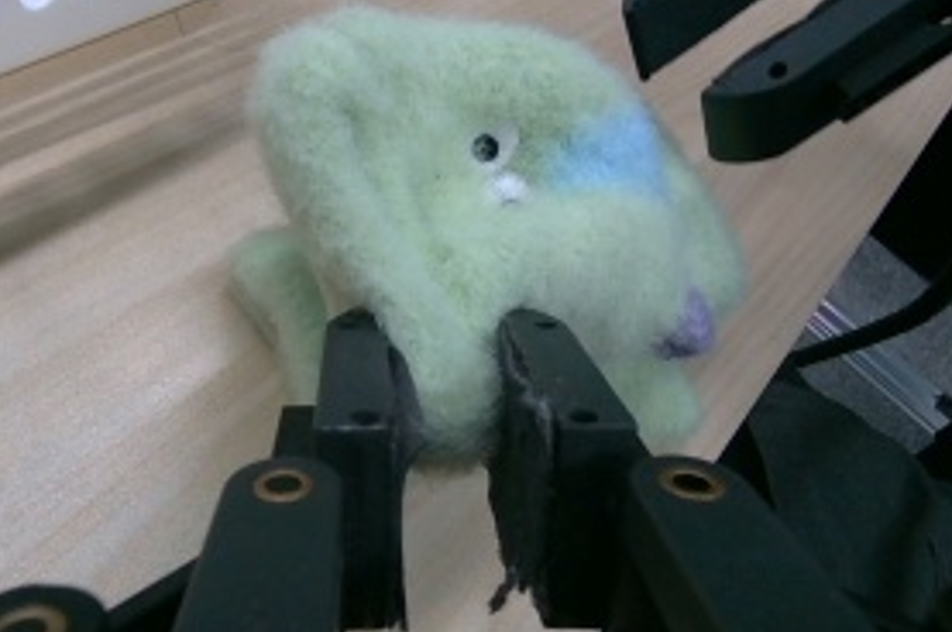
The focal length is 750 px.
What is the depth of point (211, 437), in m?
0.140
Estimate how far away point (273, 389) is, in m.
0.148
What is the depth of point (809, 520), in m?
0.276
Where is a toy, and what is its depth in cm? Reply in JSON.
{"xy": [479, 194], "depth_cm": 10.3}
